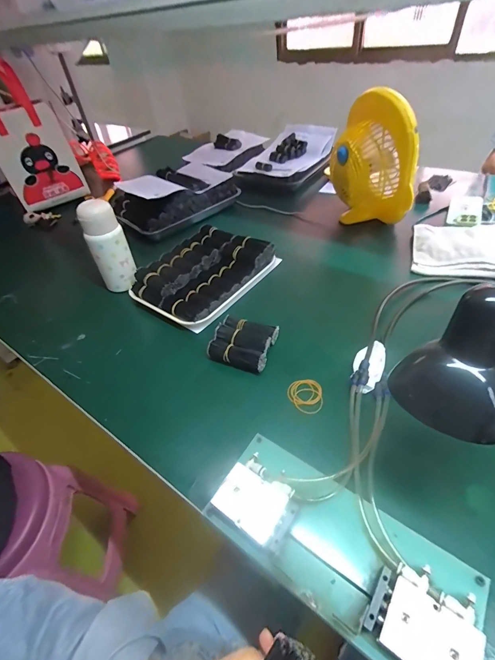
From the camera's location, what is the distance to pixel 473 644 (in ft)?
0.909

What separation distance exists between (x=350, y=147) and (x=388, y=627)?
828 millimetres

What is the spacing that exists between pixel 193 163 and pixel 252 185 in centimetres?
29.1

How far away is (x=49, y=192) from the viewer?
106.1 centimetres

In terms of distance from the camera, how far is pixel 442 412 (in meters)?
0.298

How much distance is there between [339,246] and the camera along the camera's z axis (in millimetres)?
960

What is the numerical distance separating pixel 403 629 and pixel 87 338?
630 mm

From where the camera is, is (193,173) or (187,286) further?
(193,173)

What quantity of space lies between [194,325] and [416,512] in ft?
1.459

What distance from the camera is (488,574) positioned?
329 millimetres

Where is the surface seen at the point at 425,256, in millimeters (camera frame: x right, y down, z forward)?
(403, -169, 715)

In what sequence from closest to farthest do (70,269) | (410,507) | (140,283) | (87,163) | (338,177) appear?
(410,507) → (140,283) → (338,177) → (70,269) → (87,163)

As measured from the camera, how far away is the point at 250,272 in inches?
27.36

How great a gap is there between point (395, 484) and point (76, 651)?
384 millimetres

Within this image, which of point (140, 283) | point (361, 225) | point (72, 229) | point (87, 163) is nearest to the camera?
point (140, 283)

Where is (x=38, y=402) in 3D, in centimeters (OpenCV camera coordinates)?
(-100.6, 34.7, 153.6)

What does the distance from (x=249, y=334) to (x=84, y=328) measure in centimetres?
34.2

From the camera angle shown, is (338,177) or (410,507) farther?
(338,177)

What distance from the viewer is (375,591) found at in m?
0.304

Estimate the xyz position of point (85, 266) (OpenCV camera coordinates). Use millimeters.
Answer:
(-613, -242, 1198)

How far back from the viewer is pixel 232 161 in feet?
3.957

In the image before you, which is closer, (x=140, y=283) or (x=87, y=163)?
(x=140, y=283)

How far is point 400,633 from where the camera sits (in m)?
0.287
